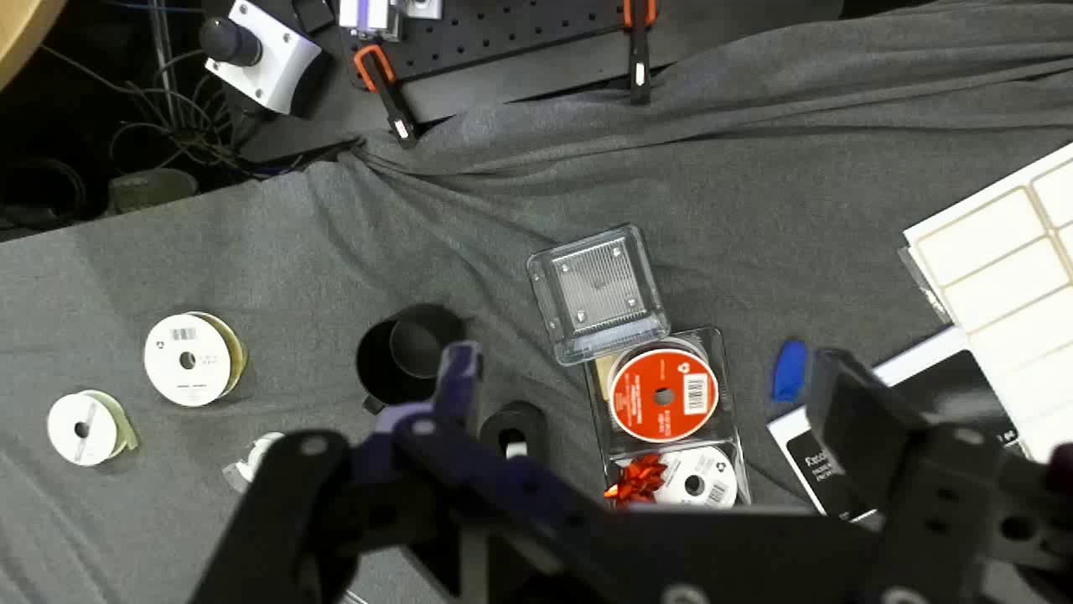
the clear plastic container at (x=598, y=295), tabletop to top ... 46mm
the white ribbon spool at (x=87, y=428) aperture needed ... 91mm
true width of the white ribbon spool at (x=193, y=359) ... 110mm
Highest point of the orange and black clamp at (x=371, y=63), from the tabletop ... 29mm
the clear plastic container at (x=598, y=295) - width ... 112mm
